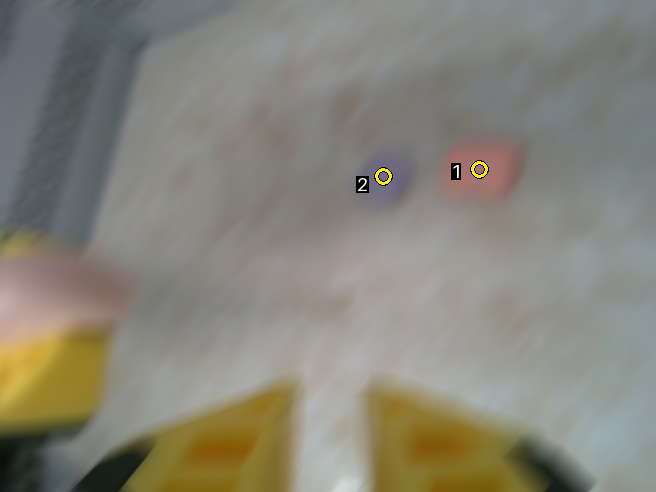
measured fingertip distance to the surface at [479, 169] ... 10.9 inches
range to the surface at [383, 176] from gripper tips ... 11.8 inches
